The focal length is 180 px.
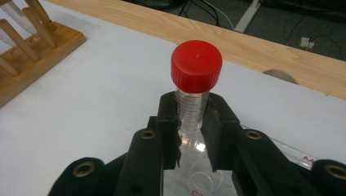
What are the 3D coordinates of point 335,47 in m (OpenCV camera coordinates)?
(1.035, -0.317, 1.119)

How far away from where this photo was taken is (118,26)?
301 mm

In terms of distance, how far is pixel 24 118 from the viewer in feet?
0.679

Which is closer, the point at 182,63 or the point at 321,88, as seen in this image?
the point at 182,63

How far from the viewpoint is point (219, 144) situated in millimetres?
75

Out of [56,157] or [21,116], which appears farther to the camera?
[21,116]

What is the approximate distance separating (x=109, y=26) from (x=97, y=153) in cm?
21.9

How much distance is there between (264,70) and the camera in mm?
259

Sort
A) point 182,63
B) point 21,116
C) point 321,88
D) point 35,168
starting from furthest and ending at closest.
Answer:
1. point 321,88
2. point 21,116
3. point 35,168
4. point 182,63

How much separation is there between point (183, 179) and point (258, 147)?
0.349 feet

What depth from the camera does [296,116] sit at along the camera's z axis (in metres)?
0.194

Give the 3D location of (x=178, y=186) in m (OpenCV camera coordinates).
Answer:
(0.005, 0.075, 0.150)

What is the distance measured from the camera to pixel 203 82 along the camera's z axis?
58mm

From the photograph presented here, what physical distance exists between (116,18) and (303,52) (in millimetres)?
336

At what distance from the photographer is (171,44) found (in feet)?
0.884

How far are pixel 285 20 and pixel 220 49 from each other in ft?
4.466

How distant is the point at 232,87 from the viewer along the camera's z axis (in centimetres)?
22.0

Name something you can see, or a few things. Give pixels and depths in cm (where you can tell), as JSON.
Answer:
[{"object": "clear plastic rack", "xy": [196, 175]}, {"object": "red cap", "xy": [196, 68], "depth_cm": 5.6}]
